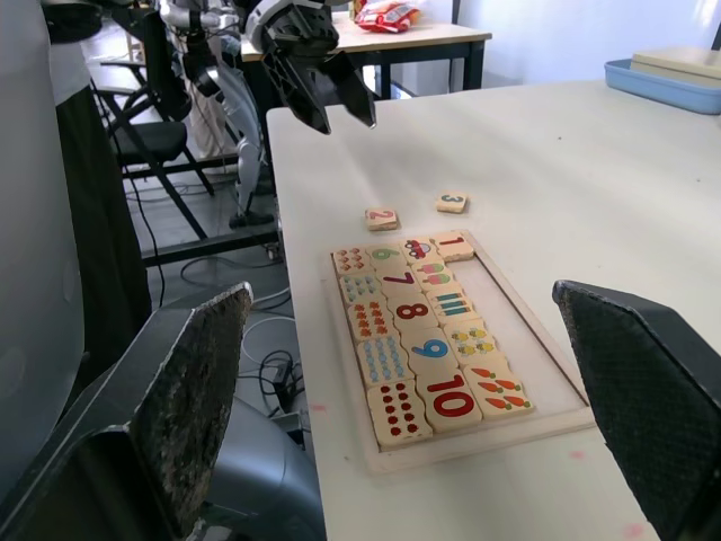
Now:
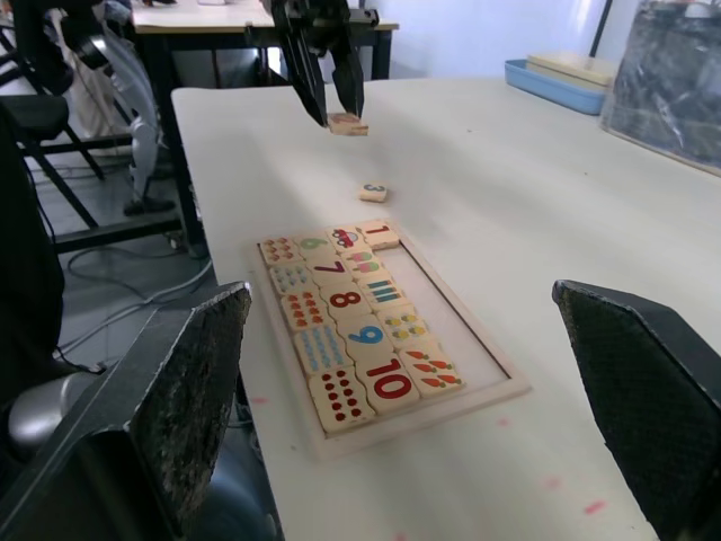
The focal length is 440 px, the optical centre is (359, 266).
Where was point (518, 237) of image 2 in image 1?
[610, 250]
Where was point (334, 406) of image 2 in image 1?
[390, 419]
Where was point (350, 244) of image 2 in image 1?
[422, 255]
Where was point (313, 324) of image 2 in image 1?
[377, 334]
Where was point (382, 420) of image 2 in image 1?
[439, 439]
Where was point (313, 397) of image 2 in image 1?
[370, 408]
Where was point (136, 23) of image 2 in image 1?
[243, 52]
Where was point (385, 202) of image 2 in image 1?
[464, 213]
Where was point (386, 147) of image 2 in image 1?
[470, 157]
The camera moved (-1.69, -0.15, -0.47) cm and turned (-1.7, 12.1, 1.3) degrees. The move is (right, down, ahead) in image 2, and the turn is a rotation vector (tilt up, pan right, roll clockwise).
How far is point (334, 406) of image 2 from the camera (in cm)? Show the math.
In image 1: (390, 419)
Lens distortion: small
Corrected for the turn = (390, 419) rotated by (1.7, -12.1, -1.3) degrees = (300, 406)
Shift in x = 300 - 334 = -34 px
Pixels from centre = 300 - 359 = -59 px
Depth = (focal length · move right - pixels from centre · move ahead) / shift = (440 · (-1.69) - (-59) · (-0.47)) / (-34) = (-743.6 - 27.73) / (-34) = -771.33 / (-34) = 22.7 cm
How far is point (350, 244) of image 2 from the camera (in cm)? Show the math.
In image 1: (422, 255)
Lens distortion: small
Corrected for the turn = (422, 255) rotated by (1.7, -12.1, -1.3) degrees = (328, 242)
Shift in x = 328 - 350 = -22 px
Pixels from centre = 328 - 359 = -31 px
Depth = (focal length · move right - pixels from centre · move ahead) / shift = (440 · (-1.69) - (-31) · (-0.47)) / (-22) = (-743.6 - 14.57) / (-22) = -758.17 / (-22) = 34.5 cm
